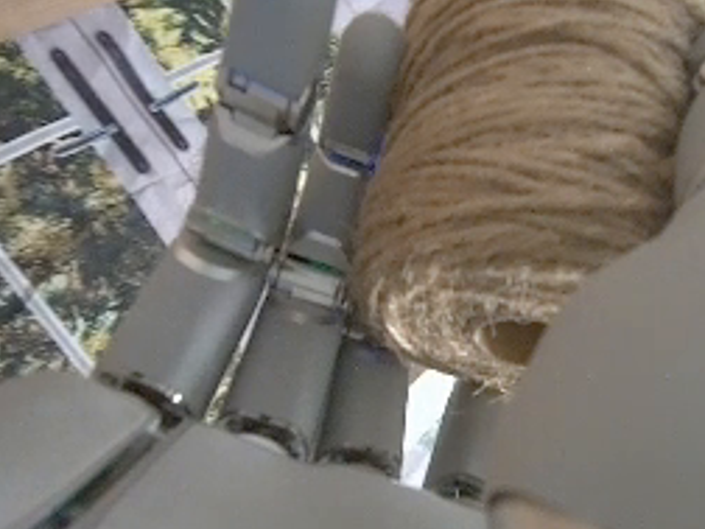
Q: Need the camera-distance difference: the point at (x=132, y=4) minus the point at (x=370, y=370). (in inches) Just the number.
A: 22.0
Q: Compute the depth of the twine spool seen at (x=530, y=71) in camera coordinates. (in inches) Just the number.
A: 3.6
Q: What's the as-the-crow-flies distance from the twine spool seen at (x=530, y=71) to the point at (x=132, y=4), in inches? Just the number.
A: 26.4
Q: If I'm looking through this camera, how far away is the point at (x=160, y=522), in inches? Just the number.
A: 2.6
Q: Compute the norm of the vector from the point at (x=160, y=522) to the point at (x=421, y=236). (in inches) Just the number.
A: 1.9
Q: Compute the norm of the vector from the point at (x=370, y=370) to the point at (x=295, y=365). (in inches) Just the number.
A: 0.7
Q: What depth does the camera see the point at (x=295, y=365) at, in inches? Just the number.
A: 4.4
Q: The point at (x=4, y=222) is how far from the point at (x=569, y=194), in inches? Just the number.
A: 22.9
